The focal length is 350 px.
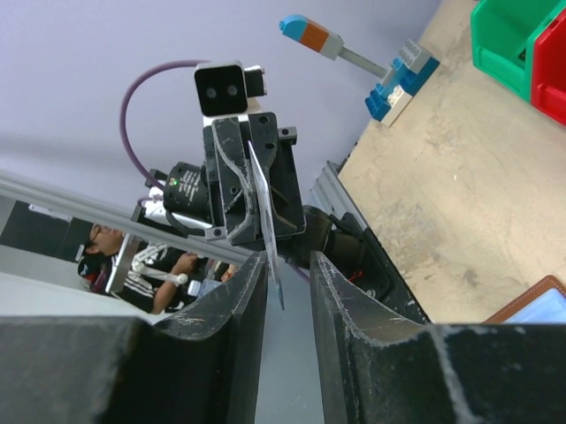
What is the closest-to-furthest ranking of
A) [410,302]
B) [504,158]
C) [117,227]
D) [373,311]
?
[373,311], [504,158], [410,302], [117,227]

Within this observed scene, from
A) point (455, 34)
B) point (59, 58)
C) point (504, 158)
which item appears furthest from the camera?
point (59, 58)

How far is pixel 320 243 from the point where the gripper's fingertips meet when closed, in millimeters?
334

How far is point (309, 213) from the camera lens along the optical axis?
19.13 inches

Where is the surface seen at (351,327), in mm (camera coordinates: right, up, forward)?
(12, -22, 69)

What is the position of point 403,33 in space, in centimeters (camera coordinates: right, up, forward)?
(21.5, 34.9, 65.2)

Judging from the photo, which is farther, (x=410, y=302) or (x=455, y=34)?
(x=455, y=34)

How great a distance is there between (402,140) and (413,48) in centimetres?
14.8

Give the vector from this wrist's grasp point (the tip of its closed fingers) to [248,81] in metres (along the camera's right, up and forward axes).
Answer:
(-0.034, 0.134, 0.148)

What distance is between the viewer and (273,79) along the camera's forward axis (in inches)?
26.40

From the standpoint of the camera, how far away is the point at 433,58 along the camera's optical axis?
53.6 cm

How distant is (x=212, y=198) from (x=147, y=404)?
9.82 inches

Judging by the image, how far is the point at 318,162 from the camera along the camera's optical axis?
788 millimetres

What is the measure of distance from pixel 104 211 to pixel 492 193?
2.348 feet

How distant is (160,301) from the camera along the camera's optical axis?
168.0cm

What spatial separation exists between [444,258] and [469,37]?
330mm

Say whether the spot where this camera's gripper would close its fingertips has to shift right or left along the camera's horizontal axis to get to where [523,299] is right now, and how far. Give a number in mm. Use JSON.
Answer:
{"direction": "right", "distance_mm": 214}

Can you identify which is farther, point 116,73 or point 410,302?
point 116,73

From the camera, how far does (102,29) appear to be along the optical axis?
58.6 cm

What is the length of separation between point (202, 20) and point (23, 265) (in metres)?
2.896

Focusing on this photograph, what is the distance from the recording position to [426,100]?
0.541 m

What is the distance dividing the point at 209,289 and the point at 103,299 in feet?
8.154

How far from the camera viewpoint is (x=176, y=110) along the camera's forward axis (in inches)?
26.53

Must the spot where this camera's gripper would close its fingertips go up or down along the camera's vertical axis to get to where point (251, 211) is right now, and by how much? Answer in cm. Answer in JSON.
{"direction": "up", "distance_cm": 2.1}

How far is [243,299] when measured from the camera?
0.301 feet

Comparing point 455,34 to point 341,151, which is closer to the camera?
point 455,34

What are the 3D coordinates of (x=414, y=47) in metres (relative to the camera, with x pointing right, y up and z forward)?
(0.199, 0.272, 0.551)
